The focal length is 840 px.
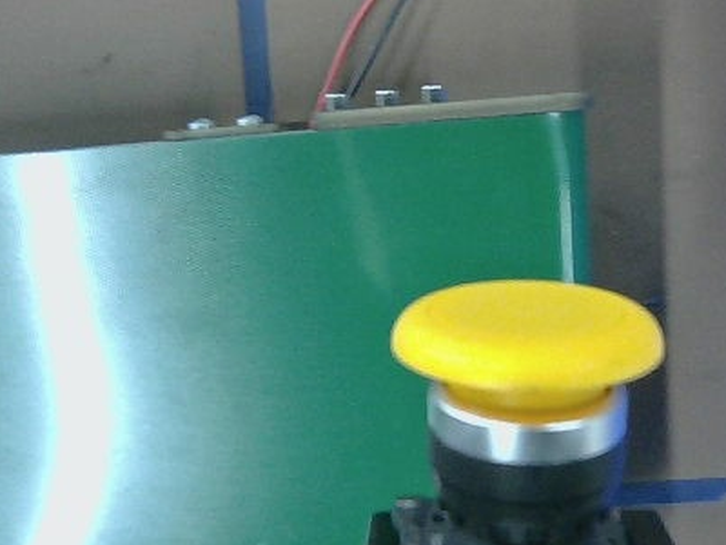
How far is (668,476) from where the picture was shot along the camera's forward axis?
33.0 cm

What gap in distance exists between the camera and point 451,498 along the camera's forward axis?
0.134 metres

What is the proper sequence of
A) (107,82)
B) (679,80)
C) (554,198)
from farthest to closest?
(107,82)
(679,80)
(554,198)

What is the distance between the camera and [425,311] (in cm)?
14.5

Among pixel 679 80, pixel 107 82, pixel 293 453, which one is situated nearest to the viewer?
pixel 293 453

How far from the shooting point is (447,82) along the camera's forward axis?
0.310 metres

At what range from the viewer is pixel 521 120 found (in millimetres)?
243

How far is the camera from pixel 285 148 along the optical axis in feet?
0.825

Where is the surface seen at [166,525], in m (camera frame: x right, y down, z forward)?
(-0.062, 0.081, 0.279)

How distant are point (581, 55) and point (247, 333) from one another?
0.156 m

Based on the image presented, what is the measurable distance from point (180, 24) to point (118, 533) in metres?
0.179

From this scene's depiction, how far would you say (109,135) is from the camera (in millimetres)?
328

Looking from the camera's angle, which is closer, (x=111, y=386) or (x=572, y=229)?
(x=572, y=229)

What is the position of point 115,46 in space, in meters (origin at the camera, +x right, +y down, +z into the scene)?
(-0.091, -0.084, 0.322)

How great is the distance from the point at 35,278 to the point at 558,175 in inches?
6.37

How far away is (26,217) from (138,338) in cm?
4.9

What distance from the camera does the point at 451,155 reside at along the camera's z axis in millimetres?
247

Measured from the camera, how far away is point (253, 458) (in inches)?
10.73

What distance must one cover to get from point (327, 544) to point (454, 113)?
14.1 cm

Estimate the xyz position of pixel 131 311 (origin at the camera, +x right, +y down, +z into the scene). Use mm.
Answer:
(-70, 12, 268)

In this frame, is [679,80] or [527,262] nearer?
[527,262]

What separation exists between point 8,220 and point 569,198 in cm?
16.9

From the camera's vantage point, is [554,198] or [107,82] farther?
[107,82]
